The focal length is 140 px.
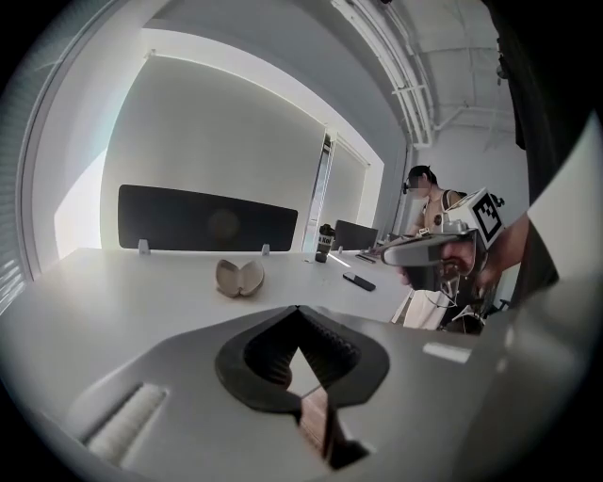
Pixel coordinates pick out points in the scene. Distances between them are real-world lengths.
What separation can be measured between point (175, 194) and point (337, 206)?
1260 mm

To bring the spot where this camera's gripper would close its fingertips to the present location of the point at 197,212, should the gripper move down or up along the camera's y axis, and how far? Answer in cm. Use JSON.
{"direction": "up", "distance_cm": 15.9}

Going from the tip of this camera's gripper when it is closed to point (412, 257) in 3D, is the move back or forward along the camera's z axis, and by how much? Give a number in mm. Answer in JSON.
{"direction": "forward", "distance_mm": 48}

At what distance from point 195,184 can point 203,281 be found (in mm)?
479

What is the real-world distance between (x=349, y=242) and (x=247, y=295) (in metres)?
0.992

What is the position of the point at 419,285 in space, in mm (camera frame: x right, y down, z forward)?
(192, 73, 184)

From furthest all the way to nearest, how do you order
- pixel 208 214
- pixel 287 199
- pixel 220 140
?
pixel 287 199, pixel 220 140, pixel 208 214

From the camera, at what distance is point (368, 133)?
1.115 meters

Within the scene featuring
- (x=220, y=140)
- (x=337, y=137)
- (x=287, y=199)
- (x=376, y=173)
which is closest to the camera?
(x=220, y=140)

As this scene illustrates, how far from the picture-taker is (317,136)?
37.60 inches

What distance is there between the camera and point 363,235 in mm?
1281

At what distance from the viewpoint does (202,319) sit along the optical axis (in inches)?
9.45

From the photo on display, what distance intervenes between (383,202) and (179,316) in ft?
6.731

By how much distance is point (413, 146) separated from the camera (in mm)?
2042

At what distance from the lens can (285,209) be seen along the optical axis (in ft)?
2.333

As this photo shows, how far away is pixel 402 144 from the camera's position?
1897 millimetres

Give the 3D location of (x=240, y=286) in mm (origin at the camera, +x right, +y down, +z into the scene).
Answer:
(-168, 131, 372)

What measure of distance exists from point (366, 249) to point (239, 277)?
132.1 cm

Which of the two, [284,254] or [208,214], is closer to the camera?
[208,214]

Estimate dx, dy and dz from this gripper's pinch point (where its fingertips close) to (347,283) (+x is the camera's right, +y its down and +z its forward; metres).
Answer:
(0.191, 0.134, 0.468)

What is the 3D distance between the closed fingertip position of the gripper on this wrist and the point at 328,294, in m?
0.396

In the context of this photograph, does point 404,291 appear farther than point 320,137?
No

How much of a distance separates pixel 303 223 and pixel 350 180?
0.776 meters

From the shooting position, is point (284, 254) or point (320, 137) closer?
point (284, 254)

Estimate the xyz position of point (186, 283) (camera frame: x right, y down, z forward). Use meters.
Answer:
(-0.320, 0.123, 0.326)

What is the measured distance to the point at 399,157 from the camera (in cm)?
182.7

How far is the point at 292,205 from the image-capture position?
0.978m
